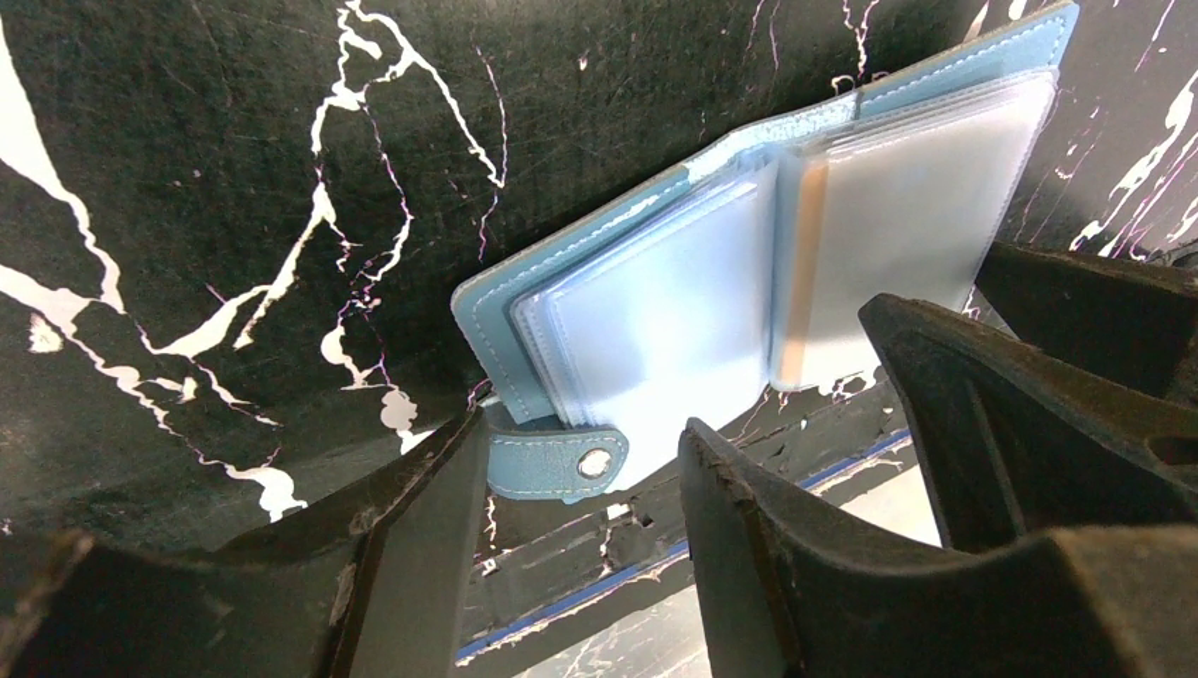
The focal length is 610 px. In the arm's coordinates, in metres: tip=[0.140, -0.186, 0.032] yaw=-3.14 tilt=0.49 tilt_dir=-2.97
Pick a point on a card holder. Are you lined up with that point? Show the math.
Card holder: pixel (635, 325)
Where the gripper would land: (570, 405)
Gap right in the picture ≈ 0.018 m
Gap up in the picture ≈ 0.018 m
Picture right, in the arm's axes = (cos(yaw), sin(yaw)) = (cos(-3.14), sin(-3.14)) = (-1.000, -0.002)
Picture up, in the arm's axes = (-sin(yaw), cos(yaw)) = (0.002, -1.000)
Move = gap right * picture right + gap up * picture up = 0.018 * (-1.000, -0.002) + 0.018 * (0.002, -1.000) = (-0.018, -0.018) m
Target = tip + move = (0.140, -0.186) + (-0.018, -0.018) = (0.122, -0.204) m
Distance to move = sqrt((-0.018)^2 + (-0.018)^2) = 0.025 m
Lined up (within 0.02 m)? 0.025 >= 0.02, so no
